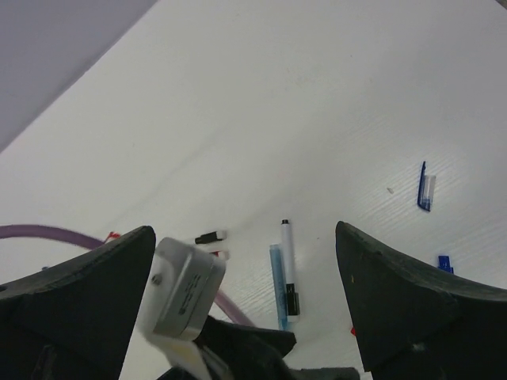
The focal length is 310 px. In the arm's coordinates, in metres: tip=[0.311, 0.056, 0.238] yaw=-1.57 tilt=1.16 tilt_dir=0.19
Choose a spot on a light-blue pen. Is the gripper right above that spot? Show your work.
Light-blue pen: pixel (275, 253)
Going straight down, the gripper lands at: (331, 252)
Offset right in the picture ~ -0.061 m
Offset up in the picture ~ 0.000 m
Picture right, in the arm's axes = (cos(yaw), sin(yaw)) = (cos(-1.57), sin(-1.57)) = (0.001, -1.000)
Picture up, in the arm's axes = (-sin(yaw), cos(yaw)) = (1.000, 0.001)
Move = offset right * picture right + offset up * picture up = -0.061 * (0.001, -1.000) + 0.000 * (1.000, 0.001) = (0.000, 0.061) m
New position = tip + move = (0.311, 0.056) + (0.000, 0.061) = (0.311, 0.117) m
Length of the move = sqrt(0.000**2 + 0.061**2) = 0.061 m
Lined up (within 0.02 m)? 0.061 >= 0.02, so no
